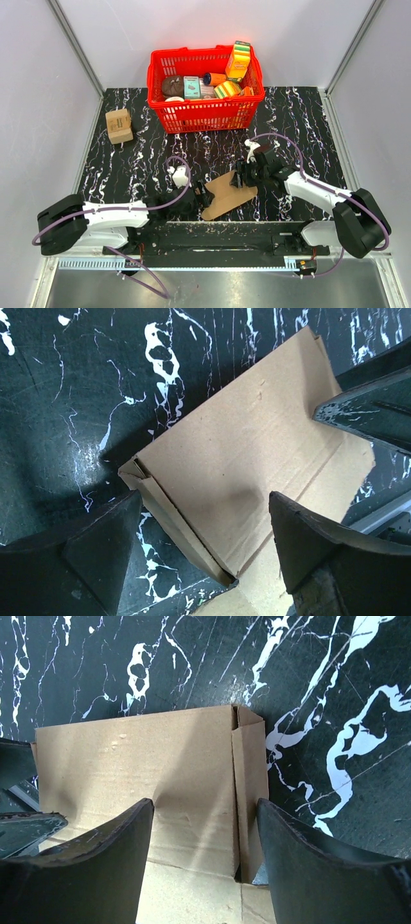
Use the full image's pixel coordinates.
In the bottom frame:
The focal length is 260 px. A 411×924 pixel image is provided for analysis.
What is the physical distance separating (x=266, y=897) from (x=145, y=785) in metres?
0.090

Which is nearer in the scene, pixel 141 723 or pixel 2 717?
pixel 141 723

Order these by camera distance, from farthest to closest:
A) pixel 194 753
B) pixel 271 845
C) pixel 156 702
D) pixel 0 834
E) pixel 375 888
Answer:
pixel 156 702
pixel 0 834
pixel 194 753
pixel 271 845
pixel 375 888

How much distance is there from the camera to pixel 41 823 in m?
0.172

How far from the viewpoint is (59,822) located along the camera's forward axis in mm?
179

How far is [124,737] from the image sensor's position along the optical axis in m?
0.160

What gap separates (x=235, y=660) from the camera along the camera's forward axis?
175 millimetres

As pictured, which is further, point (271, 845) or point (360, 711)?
point (360, 711)

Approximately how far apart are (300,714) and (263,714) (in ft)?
0.078

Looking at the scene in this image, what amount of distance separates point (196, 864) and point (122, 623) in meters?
0.196

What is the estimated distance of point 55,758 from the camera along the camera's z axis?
197 millimetres

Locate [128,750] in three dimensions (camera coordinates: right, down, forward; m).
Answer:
(-0.048, -0.012, 0.159)

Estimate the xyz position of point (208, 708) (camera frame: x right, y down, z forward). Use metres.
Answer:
(0.001, -0.031, 0.131)

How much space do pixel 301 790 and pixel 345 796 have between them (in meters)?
0.027

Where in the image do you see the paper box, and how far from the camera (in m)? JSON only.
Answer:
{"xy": [160, 776], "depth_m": 0.149}

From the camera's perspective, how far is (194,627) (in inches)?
7.18

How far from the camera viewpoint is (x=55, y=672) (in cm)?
25.6

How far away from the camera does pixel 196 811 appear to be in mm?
139
